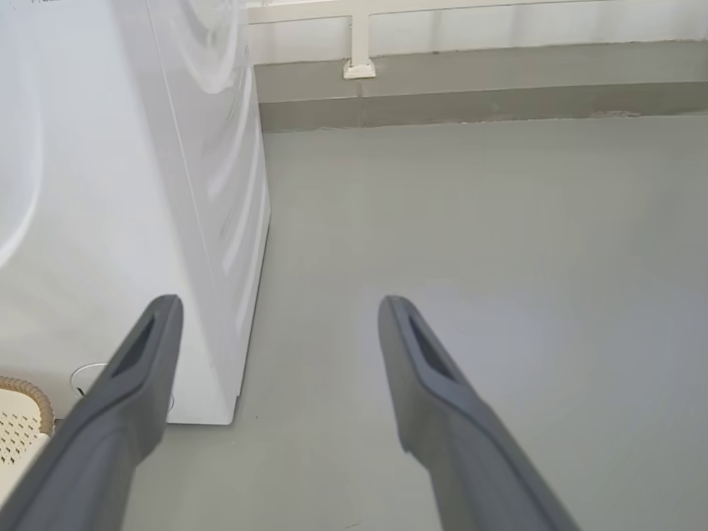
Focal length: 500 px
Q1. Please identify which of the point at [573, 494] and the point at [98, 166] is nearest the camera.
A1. point at [98, 166]

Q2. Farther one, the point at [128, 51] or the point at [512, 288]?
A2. point at [512, 288]

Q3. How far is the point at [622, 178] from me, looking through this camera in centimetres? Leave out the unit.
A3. 88.1

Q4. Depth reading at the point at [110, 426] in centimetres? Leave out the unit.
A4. 6.5

